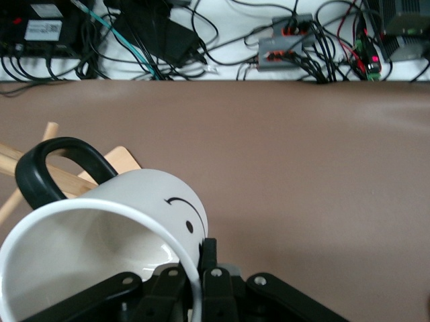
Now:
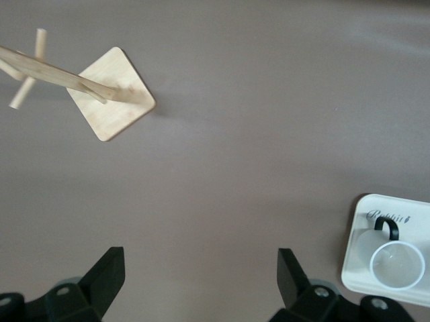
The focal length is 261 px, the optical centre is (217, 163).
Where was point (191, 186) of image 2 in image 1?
hidden
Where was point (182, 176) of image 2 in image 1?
hidden
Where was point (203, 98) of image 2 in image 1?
[225, 194]
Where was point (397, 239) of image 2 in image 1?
out of view
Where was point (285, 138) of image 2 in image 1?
[325, 231]
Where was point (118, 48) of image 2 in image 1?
[123, 147]
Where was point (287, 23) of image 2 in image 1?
[300, 114]
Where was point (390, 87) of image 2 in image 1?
[418, 165]
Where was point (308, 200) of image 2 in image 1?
[373, 309]
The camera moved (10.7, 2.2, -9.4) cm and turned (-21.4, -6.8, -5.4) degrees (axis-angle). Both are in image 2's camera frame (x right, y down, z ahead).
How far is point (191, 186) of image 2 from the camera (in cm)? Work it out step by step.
Match in image 1: hidden, so can't triangulate
Depth by eye ≈ 60.0 cm
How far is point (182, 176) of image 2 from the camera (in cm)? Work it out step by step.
Match in image 1: hidden, so can't triangulate
Depth by eye ≈ 60.1 cm
